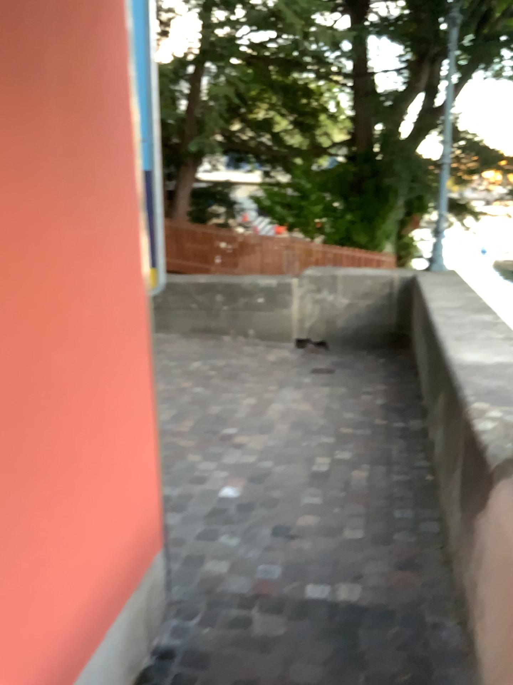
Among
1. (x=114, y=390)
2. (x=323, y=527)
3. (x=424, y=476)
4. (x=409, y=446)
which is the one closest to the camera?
(x=114, y=390)

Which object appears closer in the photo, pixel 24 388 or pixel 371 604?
pixel 24 388

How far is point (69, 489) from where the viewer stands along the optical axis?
1.35 m

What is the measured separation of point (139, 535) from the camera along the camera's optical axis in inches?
69.9

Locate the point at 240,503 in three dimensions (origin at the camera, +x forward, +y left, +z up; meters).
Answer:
(2.77, 0.07, -0.81)

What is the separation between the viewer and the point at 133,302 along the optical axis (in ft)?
5.53

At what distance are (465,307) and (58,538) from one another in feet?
10.7

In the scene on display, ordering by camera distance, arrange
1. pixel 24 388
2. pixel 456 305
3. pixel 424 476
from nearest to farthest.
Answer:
pixel 24 388, pixel 424 476, pixel 456 305

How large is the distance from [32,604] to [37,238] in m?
0.76

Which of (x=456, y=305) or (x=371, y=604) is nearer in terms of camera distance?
(x=371, y=604)

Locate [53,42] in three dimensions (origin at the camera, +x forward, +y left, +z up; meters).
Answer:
(1.21, 0.43, 0.62)

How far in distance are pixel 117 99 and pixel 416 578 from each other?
1.95 meters

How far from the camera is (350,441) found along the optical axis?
3494mm

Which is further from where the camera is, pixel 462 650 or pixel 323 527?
pixel 323 527

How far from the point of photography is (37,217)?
3.87 feet

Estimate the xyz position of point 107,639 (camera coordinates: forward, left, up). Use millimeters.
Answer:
(1574, 406, -831)

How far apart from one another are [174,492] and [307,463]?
775mm

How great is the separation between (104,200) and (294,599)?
60.2 inches

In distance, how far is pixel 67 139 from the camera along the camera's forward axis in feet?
4.20

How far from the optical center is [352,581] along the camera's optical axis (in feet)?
7.17

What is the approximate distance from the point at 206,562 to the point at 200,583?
0.44ft

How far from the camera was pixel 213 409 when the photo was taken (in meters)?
4.07

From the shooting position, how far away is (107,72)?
1442mm
